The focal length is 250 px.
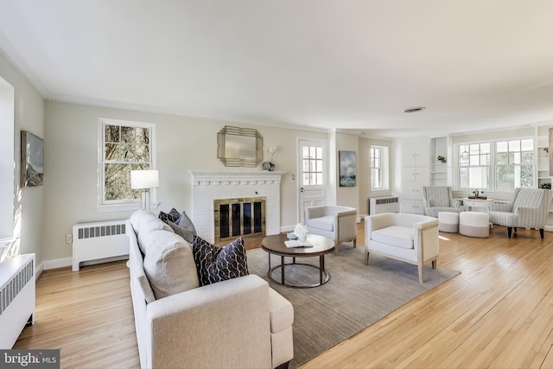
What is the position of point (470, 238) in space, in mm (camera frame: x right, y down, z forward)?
(3828, 1057, 4996)

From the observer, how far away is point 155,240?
1658mm

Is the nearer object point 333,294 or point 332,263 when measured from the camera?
point 333,294

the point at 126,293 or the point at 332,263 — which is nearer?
the point at 126,293

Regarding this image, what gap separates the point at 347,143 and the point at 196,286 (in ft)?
18.3

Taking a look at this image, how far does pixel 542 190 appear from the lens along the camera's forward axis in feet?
15.9

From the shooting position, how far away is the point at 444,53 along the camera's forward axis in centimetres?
234

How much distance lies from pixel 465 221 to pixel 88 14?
21.2ft

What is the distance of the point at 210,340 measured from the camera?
136 centimetres

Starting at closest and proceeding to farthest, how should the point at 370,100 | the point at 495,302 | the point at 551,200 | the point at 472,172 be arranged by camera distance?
the point at 495,302, the point at 370,100, the point at 551,200, the point at 472,172

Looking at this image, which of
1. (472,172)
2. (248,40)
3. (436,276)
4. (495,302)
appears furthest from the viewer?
(472,172)

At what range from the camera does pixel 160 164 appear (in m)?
4.21

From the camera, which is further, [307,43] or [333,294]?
[333,294]

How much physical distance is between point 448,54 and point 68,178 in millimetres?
4837

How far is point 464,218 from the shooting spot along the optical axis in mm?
5172

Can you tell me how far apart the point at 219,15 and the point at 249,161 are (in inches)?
134

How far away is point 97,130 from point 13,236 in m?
1.80

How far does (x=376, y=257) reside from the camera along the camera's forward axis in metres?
3.82

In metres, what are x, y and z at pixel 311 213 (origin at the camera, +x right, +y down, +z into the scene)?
(0.63, 0.53, 4.59)

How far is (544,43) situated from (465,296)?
245cm

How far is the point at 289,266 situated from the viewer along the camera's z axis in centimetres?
351

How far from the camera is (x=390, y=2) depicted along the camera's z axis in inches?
65.1

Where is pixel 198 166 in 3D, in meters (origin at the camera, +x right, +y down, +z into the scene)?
(-1.41, -0.33, 4.55)
